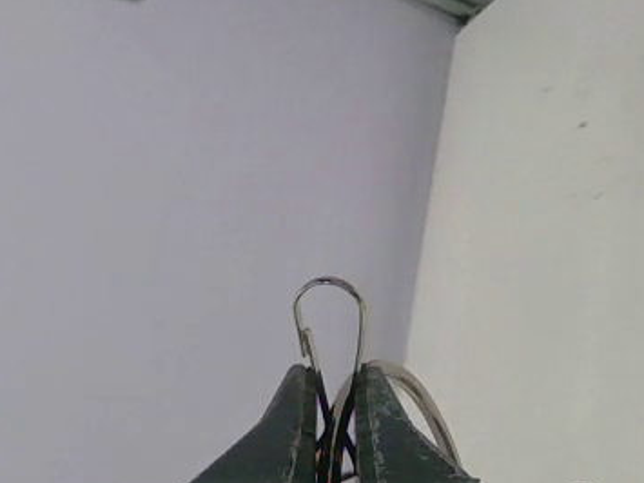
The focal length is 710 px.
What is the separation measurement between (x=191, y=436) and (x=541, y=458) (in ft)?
1.14

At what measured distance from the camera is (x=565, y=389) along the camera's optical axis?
50.9 cm

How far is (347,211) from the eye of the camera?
2.643 feet

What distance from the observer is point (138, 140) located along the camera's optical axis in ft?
2.44

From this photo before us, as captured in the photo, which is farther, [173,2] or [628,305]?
[173,2]

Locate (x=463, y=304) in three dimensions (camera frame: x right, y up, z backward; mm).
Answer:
(137, -61, -680)

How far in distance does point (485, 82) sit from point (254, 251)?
0.30 meters

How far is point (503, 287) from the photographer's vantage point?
62.2 cm

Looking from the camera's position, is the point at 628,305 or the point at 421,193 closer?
the point at 628,305

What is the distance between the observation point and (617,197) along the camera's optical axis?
0.52m

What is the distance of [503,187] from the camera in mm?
671

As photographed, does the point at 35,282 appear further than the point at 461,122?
No

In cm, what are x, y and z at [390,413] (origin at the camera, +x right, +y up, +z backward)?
(1.1, -2.8, -11.2)

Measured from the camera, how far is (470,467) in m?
0.09

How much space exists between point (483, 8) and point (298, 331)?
0.47m

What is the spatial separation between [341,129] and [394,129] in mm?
67

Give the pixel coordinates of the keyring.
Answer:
[331, 327]

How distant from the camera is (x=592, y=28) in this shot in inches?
23.90
